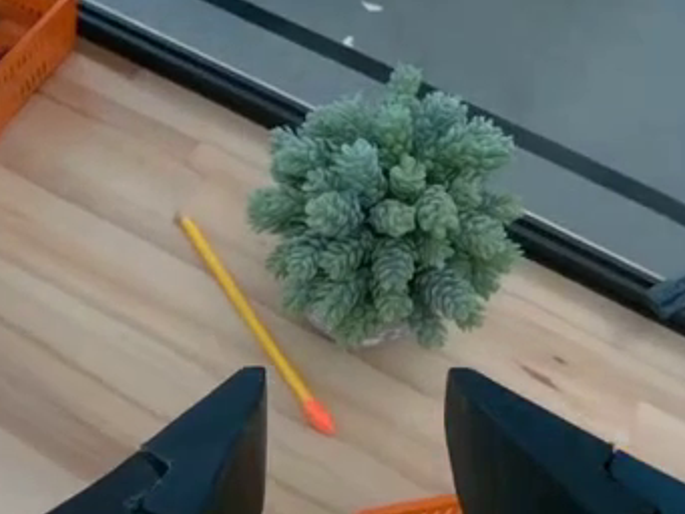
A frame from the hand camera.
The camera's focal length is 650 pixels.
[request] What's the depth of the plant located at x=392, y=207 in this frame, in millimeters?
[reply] 307 millimeters
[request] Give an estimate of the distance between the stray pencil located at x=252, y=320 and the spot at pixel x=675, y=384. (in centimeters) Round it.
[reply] 28 centimeters
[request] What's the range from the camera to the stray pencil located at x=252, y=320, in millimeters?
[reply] 403 millimeters
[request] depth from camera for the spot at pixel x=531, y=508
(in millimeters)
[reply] 77 millimeters
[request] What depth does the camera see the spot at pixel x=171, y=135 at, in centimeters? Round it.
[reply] 47 centimeters
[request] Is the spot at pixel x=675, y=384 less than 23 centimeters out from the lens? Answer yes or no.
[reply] No
